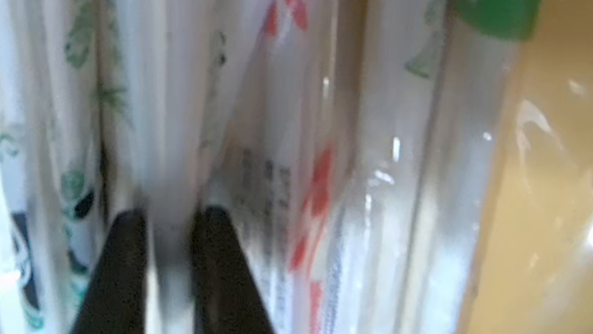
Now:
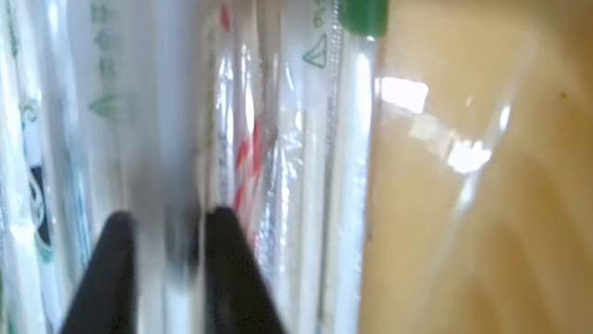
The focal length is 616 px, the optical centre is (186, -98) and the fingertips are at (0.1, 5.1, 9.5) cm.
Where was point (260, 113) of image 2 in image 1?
[335, 140]
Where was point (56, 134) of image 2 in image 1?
[46, 167]
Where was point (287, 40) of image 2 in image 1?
[384, 43]
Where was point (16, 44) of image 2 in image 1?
out of view
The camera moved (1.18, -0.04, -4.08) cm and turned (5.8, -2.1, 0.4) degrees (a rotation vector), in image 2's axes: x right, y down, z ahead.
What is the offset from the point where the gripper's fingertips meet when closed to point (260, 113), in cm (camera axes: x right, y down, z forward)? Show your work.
Match in image 1: (335, 140)
Lens distortion: small
Corrected for the turn = (335, 140) rotated by (-5.8, 2.1, -0.4) degrees = (369, 216)
Disparity in x = 369 - 260 = 109 px
Pixels from centre = 369 - 186 = 183 px
Depth = (focal length * move right - pixels from centre * move ahead) / disparity = (616 * 1.18 - 183 * (-4.08)) / 109 = (726.88 - (-746.64)) / 109 = 1473.52 / 109 = 13.5 cm
Right of the camera ~ 1.6 cm
Down from the camera ~ 4.3 cm
From the fingertips = (right, down, depth) - fingertips = (1.6, 4.3, 13.5) - (0.1, 5.1, 9.5) = (1.5, -0.8, 4.0) cm
Between the fingers? no
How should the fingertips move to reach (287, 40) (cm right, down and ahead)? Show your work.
Match in image 1: (384, 43)
Lens distortion: small
Corrected for the turn = (384, 43) rotated by (-5.8, 2.1, -0.4) degrees = (417, 111)
Disparity in x = 417 - 287 = 130 px
Pixels from centre = 417 - 186 = 231 px
Depth = (focal length * move right - pixels from centre * move ahead) / disparity = (616 * 1.18 - 231 * (-4.08)) / 130 = (726.88 - (-942.48)) / 130 = 1669.36 / 130 = 12.8 cm
Right of the camera ~ 2.1 cm
Down from the camera ~ 2.7 cm
From the fingertips = (right, down, depth) - fingertips = (2.1, 2.7, 12.8) - (0.1, 5.1, 9.5) = (2.0, -2.4, 3.3) cm
Between the fingers? no
